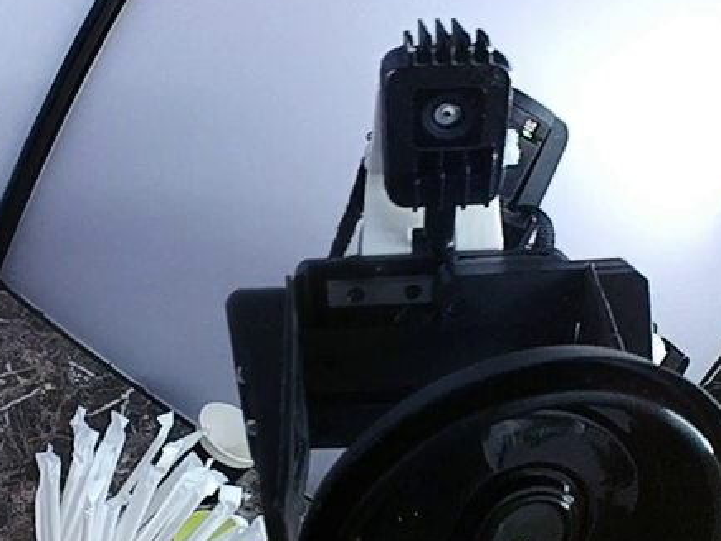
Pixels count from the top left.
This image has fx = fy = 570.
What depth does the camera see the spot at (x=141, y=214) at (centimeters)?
74.8 cm.
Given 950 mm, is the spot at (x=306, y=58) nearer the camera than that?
Yep.
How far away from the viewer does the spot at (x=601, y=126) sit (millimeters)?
680 mm.
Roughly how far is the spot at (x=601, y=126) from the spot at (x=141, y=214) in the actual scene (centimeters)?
63.3 cm.
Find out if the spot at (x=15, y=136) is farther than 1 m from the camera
Nope.
